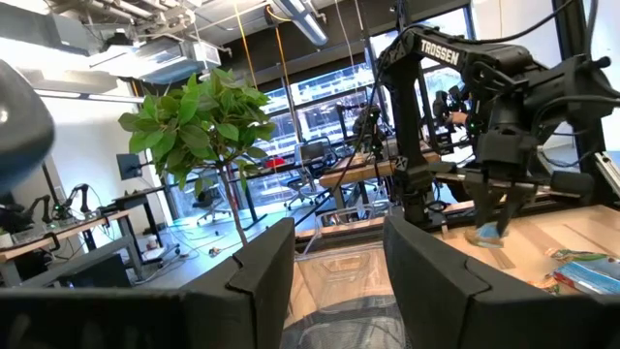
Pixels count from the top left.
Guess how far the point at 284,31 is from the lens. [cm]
around 469 cm

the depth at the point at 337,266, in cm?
around 50 cm

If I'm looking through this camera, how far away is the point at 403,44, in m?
around 0.61 m

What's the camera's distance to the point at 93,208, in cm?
around 374 cm

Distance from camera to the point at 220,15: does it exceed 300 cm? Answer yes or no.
yes

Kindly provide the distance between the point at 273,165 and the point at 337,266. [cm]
around 464 cm

